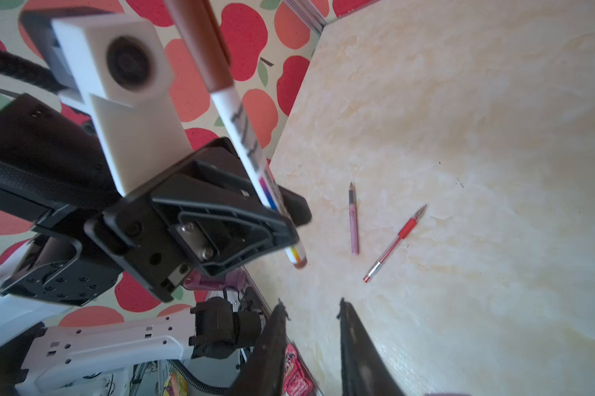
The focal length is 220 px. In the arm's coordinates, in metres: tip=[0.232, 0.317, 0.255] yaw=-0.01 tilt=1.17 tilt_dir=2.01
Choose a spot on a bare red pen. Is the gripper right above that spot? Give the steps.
Bare red pen: pixel (413, 221)
Spot straight below the gripper: (468, 317)
Offset right in the picture ≈ -0.030 m
Offset up in the picture ≈ 0.111 m
Picture right, in the arm's axes = (cos(yaw), sin(yaw)) = (cos(-0.01), sin(-0.01)) = (1.000, -0.010)
Picture up, in the arm's axes = (-sin(yaw), cos(yaw)) = (0.010, 1.000)
Move = offset right × picture right + offset up × picture up = -0.030 × (1.000, -0.010) + 0.111 × (0.010, 1.000) = (-0.029, 0.111) m
Goal = tip + move = (0.232, 0.317) + (-0.029, 0.111) = (0.203, 0.428) m
Distance to move = √((-0.029)² + 0.111²) = 0.115 m
Lined up (within 0.02 m)? 0.115 ≥ 0.02, so no
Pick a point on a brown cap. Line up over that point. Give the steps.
Brown cap: pixel (192, 13)
Spot straight below the gripper: (468, 317)
Offset right in the picture ≈ 0.024 m, after correcting for the viewing angle (in raw pixels, the point is left of the landing spot)
Offset up in the picture ≈ 0.079 m
Picture right, in the arm's axes = (cos(yaw), sin(yaw)) = (cos(-0.01), sin(-0.01)) = (1.000, -0.010)
Picture up, in the arm's axes = (-sin(yaw), cos(yaw)) = (0.010, 1.000)
Move = offset right × picture right + offset up × picture up = 0.024 × (1.000, -0.010) + 0.079 × (0.010, 1.000) = (0.025, 0.079) m
Goal = tip + move = (0.232, 0.317) + (0.025, 0.079) = (0.257, 0.396) m
Distance to move = √(0.025² + 0.079²) = 0.083 m
Lined up before moving (within 0.02 m)? 0.083 ≥ 0.02, so no
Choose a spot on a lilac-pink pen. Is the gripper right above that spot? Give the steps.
Lilac-pink pen: pixel (351, 190)
Spot straight below the gripper: (468, 317)
Offset right in the picture ≈ -0.124 m
Offset up in the picture ≈ 0.194 m
Picture right, in the arm's axes = (cos(yaw), sin(yaw)) = (cos(-0.01), sin(-0.01)) = (1.000, -0.010)
Picture up, in the arm's axes = (-sin(yaw), cos(yaw)) = (0.010, 1.000)
Move = offset right × picture right + offset up × picture up = -0.124 × (1.000, -0.010) + 0.194 × (0.010, 1.000) = (-0.122, 0.195) m
Goal = tip + move = (0.232, 0.317) + (-0.122, 0.195) = (0.110, 0.512) m
Distance to move = √((-0.122)² + 0.195²) = 0.230 m
Lined up (within 0.02 m)? 0.230 ≥ 0.02, so no
